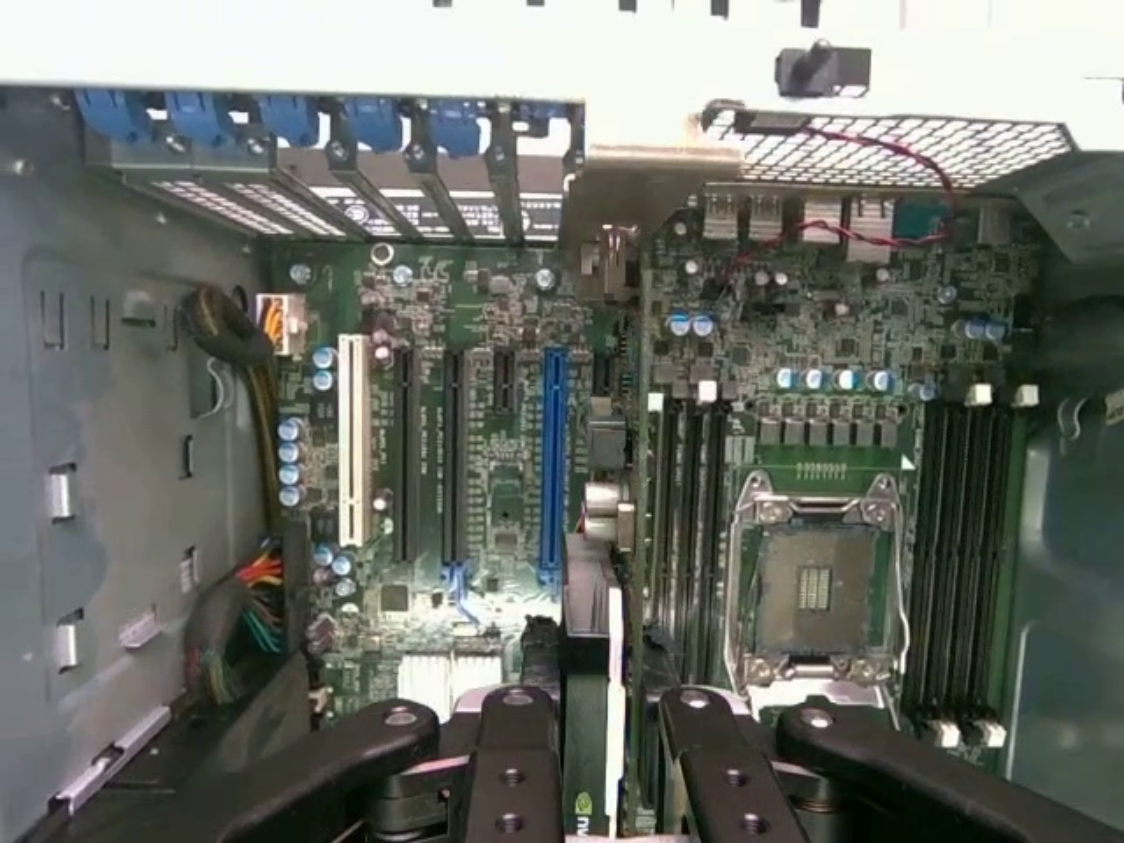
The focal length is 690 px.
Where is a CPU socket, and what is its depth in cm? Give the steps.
Location: (815, 589)
Edge pixels: (811, 677), (817, 496)
Span in the image = √((817 - 811)² + (677 - 496)²) = 181 px
True span ≈ 8.0 cm
Depth = focal length × true span / span in the image = 690 × 8.0 / 181 = 30.5 cm
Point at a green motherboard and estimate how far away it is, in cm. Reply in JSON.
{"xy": [510, 510], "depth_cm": 29.5}
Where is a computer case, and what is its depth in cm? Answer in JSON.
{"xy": [104, 439], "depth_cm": 18.7}
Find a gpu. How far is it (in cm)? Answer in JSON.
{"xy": [589, 659], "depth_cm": 12.6}
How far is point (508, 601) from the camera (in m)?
0.298
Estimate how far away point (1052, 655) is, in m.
0.284
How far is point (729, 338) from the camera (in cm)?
29.0
